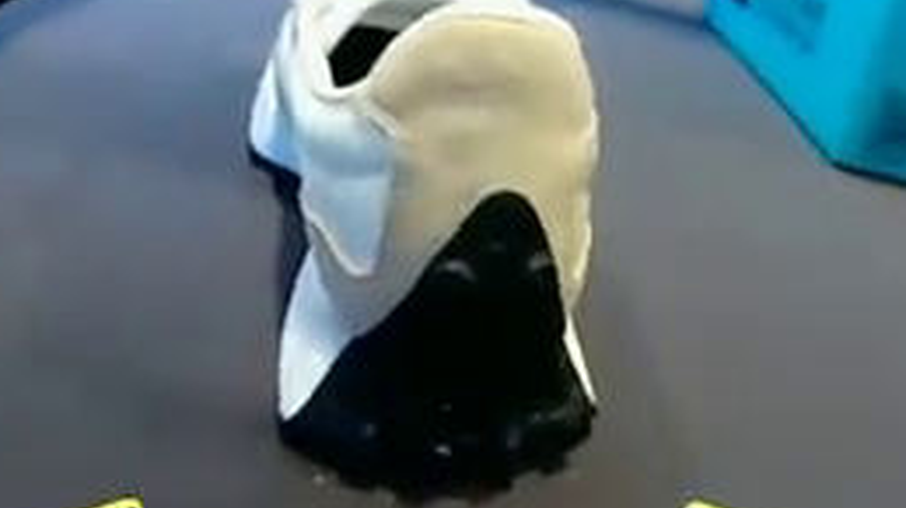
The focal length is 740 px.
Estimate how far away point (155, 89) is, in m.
0.403
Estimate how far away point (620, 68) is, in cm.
52.3
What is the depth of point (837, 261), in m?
0.323
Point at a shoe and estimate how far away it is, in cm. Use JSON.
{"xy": [425, 113], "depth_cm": 15.3}
